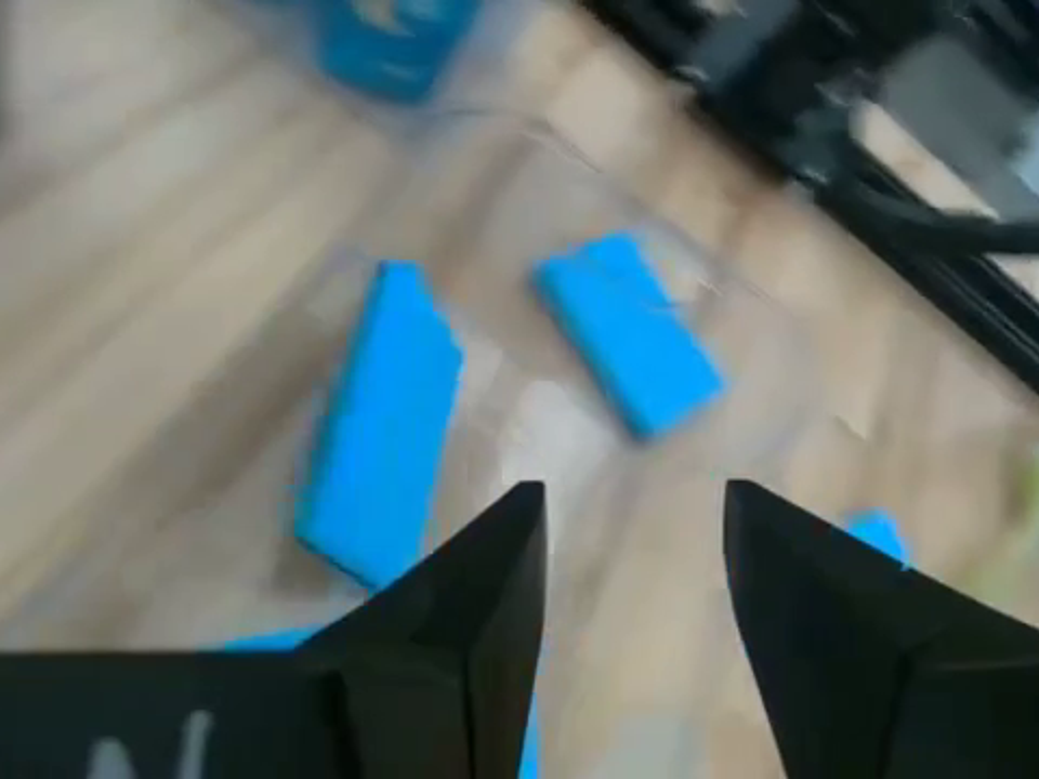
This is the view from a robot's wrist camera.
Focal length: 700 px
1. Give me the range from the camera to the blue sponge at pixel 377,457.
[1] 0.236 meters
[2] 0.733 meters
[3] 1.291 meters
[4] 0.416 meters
1
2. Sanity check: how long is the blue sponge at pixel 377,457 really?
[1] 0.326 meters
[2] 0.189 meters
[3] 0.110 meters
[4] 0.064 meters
3
